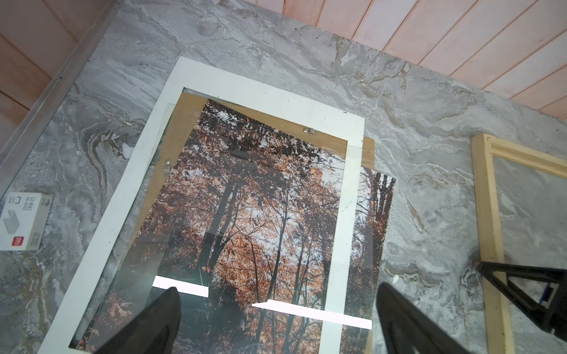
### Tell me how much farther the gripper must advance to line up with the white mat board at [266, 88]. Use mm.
~277 mm

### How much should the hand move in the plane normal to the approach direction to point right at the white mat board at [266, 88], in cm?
1.4 cm left; 7.0 cm up

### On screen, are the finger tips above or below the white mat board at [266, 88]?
below

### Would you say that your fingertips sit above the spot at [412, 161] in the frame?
no

